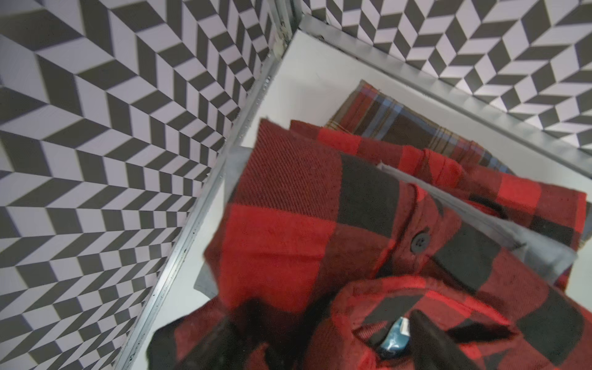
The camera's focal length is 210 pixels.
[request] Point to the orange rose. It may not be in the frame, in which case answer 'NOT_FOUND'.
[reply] NOT_FOUND
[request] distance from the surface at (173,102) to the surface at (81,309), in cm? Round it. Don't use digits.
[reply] twenty-eight centimetres
